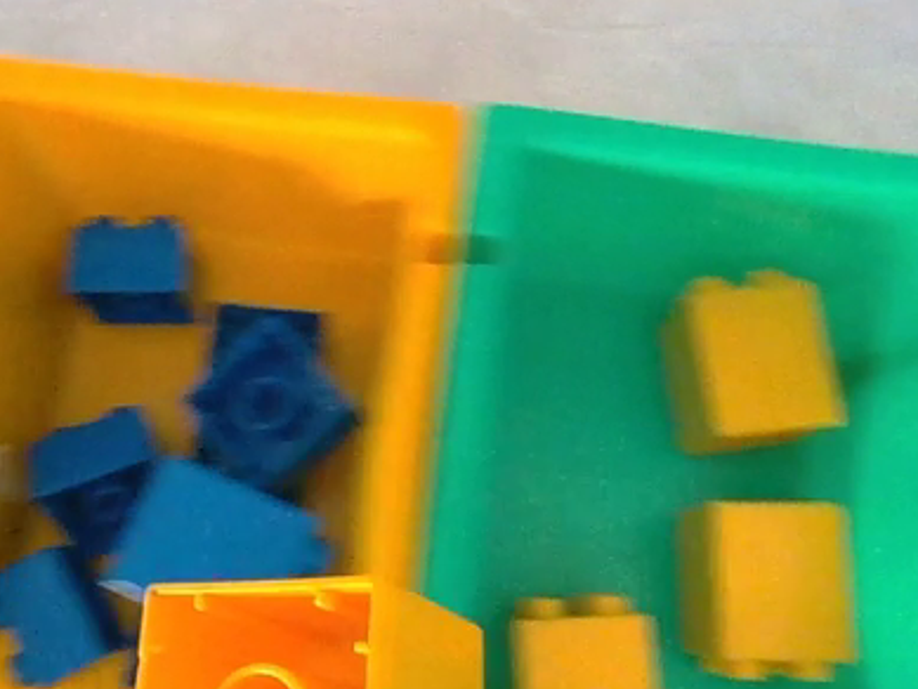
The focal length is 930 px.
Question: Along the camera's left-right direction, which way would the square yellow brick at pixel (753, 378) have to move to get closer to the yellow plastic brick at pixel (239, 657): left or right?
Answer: Left

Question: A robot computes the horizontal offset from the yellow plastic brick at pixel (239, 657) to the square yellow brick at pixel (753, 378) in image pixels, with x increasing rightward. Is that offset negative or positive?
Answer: Positive

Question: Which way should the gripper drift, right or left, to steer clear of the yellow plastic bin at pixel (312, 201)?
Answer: Right

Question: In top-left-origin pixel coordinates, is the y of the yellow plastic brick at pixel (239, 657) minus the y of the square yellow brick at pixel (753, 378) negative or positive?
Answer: Positive

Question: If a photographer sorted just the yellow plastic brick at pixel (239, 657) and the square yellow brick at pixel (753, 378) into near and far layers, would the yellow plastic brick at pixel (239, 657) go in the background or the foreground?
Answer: The foreground

